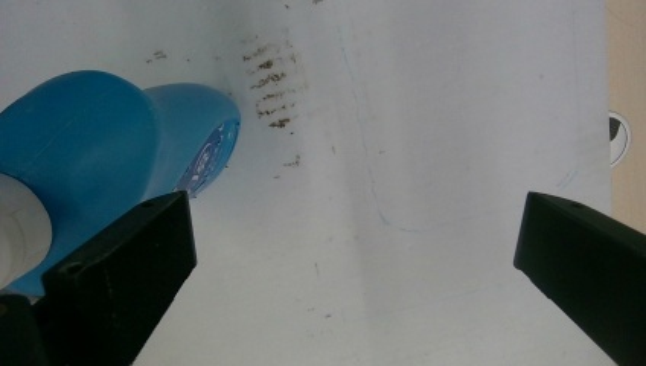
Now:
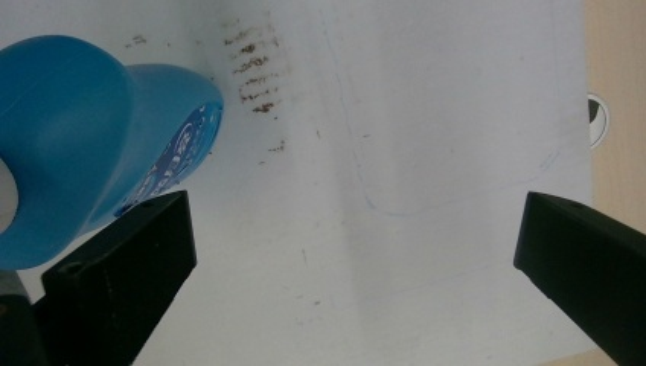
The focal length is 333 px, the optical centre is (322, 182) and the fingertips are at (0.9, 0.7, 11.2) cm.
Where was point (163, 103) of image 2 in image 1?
[186, 128]
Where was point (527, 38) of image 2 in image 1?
[548, 56]
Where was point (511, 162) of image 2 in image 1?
[527, 180]
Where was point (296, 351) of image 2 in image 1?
[306, 362]
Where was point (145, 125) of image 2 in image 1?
[168, 152]
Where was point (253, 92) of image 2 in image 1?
[270, 107]
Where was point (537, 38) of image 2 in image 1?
[557, 56]
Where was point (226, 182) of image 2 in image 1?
[241, 195]
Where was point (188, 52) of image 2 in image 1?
[207, 68]
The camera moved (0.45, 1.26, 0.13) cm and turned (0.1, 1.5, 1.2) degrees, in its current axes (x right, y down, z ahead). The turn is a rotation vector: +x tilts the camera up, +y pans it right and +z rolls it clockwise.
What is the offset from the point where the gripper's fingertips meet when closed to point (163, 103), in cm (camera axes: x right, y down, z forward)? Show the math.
Same point in image 1: (186, 128)
Lens distortion: small
With the camera's turn undone = (186, 128) rotated by (-0.1, -1.5, -1.2) degrees = (175, 131)
Parallax in y = 131 − 103 = 28 px
Pixels from centre = 131 − 182 = -51 px
Depth = (focal length × move down − pixels from centre × move ahead) / parallax = (333 × 1.26 − (-51) × 0.13) / 28 = (419.58 − (-6.63)) / 28 = 426.21 / 28 = 15.2 cm
Right of the camera = (x − centre x) × depth / focal length = (163 − 322) × 15.2 / 333 = -7.3 cm
Down from the camera = (y − centre y) × depth / focal length = (103 − 182) × 15.2 / 333 = -3.6 cm
Offset = (right, down, depth) − fingertips = (-7.3, -3.6, 15.2) − (0.9, 0.7, 11.2) = (-8.2, -4.3, 4.0) cm
Between the fingers? no
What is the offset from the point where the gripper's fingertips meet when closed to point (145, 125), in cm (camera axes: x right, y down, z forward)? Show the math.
Same point in image 1: (168, 152)
Lens distortion: small
With the camera's turn undone = (168, 152) rotated by (-0.1, -1.5, -1.2) degrees = (157, 156)
Parallax in y = 156 − 125 = 31 px
Pixels from centre = 156 − 182 = -26 px
Depth = (focal length × move down − pixels from centre × move ahead) / parallax = (333 × 1.26 − (-26) × 0.13) / 31 = (419.58 − (-3.38)) / 31 = 422.96 / 31 = 13.6 cm
Right of the camera = (x − centre x) × depth / focal length = (145 − 322) × 13.6 / 333 = -7.2 cm
Down from the camera = (y − centre y) × depth / focal length = (125 − 182) × 13.6 / 333 = -2.3 cm
Offset = (right, down, depth) − fingertips = (-7.2, -2.3, 13.6) − (0.9, 0.7, 11.2) = (-8.1, -3.0, 2.4) cm
Between the fingers? no
